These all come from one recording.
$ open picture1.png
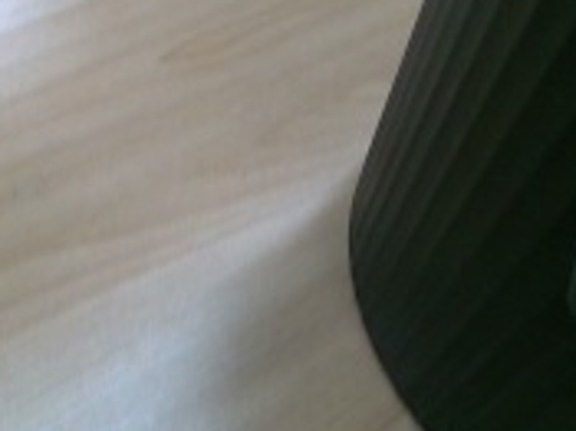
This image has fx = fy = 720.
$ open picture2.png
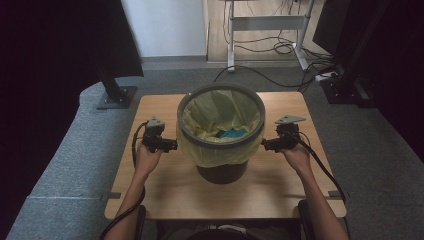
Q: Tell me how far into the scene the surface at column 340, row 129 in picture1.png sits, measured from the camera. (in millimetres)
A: 284mm
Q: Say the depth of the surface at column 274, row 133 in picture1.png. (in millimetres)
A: 276mm
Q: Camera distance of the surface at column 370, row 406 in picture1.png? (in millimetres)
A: 222mm
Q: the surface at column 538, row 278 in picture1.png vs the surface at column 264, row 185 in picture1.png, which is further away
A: the surface at column 264, row 185 in picture1.png
